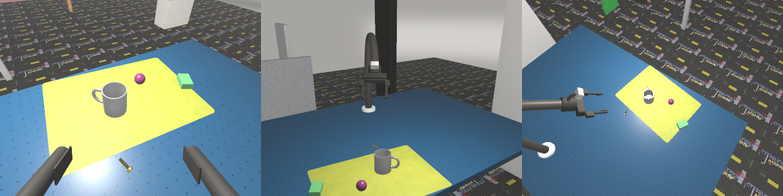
how far behind the bolt @ (126, 165), depth-wise, is the block @ (184, 81)? 7.8 inches.
In terms of distance to the camera, which is greater: the mug @ (112, 104) or point (186, 168)? The mug @ (112, 104).
Give me the depth of the ball @ (140, 78). 21.0 inches.
